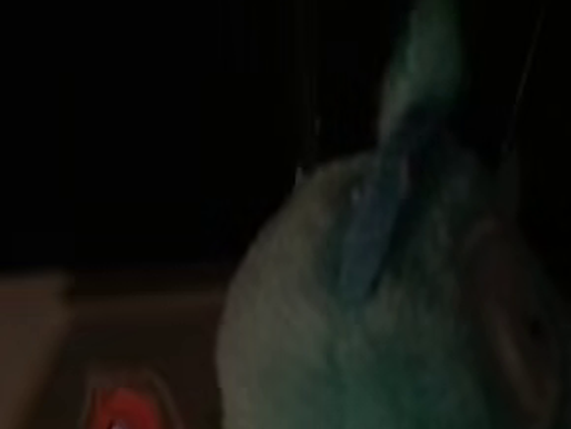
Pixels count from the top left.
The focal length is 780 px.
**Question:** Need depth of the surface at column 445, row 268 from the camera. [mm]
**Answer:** 74 mm

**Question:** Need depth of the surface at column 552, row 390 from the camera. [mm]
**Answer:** 80 mm

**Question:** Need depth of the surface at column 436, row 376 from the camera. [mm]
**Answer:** 70 mm

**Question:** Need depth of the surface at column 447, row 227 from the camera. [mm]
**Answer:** 76 mm

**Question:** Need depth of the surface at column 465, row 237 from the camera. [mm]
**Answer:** 77 mm

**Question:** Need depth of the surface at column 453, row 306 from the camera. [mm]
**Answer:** 72 mm

